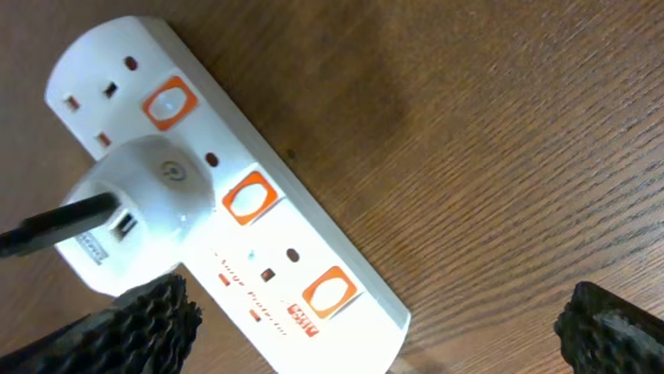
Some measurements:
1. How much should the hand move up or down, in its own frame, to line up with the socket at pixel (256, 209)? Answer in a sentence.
It's 0.028 m down in the gripper's frame.
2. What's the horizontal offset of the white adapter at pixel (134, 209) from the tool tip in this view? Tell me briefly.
Something like 0.095 m left.
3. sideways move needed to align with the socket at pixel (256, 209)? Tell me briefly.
Best guess: 0.057 m left.
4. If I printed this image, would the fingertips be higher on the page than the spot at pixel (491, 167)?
No.
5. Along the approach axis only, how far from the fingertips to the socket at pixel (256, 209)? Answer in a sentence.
That'd be 0.082 m.
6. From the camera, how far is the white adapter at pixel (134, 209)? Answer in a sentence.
The depth is 0.152 m.
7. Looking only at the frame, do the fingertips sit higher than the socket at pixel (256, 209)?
No.
